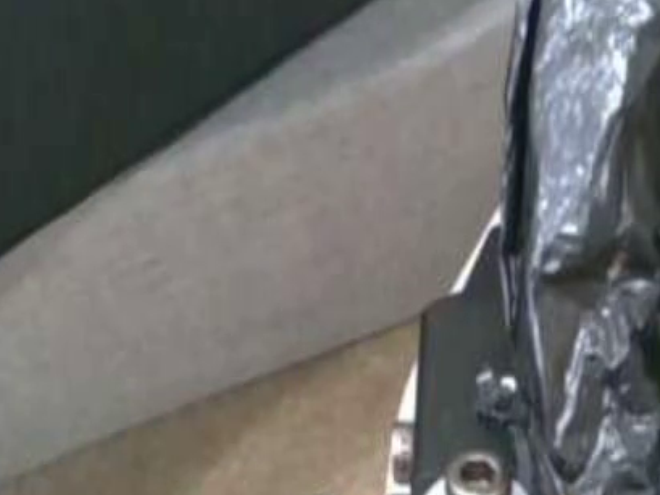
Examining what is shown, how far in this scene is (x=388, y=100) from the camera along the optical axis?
364mm

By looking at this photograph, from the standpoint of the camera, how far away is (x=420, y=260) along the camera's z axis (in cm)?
45.4

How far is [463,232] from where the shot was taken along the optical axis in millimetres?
454

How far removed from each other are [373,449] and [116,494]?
0.160m

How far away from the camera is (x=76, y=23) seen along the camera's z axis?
0.303 m

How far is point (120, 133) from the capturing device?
34.3 cm

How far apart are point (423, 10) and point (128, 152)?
0.455 feet

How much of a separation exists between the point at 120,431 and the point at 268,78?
0.235 metres

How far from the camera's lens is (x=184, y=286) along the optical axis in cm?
41.0

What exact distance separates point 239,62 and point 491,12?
0.115 m

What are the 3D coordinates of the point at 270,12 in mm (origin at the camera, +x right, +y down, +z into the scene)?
(-24, -75, 344)

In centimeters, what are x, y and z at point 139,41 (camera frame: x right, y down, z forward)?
(-7.2, -6.0, 32.1)

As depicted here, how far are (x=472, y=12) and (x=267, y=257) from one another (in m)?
0.139

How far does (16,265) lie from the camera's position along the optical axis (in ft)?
1.226

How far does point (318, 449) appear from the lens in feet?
1.560

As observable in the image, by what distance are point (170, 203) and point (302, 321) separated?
113 mm

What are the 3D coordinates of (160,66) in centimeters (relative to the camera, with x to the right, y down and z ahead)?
(-6.7, -5.5, 33.3)

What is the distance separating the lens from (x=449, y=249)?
1.503 ft
